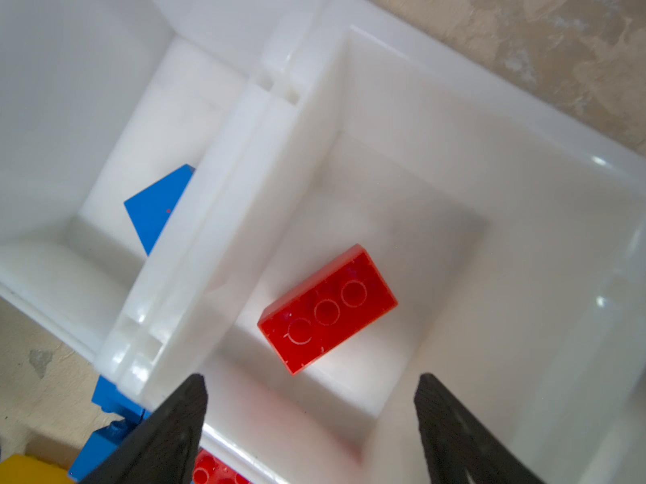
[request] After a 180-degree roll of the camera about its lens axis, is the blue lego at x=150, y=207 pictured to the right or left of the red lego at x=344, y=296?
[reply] right
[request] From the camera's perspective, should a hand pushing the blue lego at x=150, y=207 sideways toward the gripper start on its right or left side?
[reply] left
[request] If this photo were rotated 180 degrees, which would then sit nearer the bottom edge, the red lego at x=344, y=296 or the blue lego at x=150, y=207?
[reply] the blue lego
